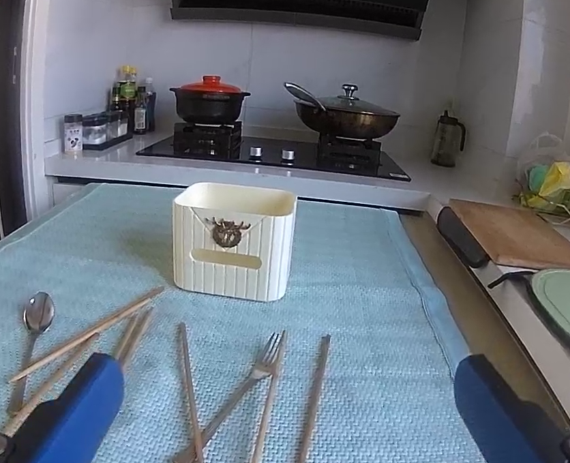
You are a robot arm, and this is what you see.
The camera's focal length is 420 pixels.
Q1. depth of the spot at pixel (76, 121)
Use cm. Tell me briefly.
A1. About 104.7 cm from the camera.

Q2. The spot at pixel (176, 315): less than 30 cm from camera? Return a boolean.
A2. false

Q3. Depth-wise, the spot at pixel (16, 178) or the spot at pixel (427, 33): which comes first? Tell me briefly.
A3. It's the spot at pixel (16, 178).

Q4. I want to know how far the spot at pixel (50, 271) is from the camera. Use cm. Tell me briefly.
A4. 58.2 cm, roughly.

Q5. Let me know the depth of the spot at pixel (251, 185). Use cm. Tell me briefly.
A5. It's about 100.8 cm away.

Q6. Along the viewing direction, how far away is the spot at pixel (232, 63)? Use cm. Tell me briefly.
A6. 146.2 cm, roughly.

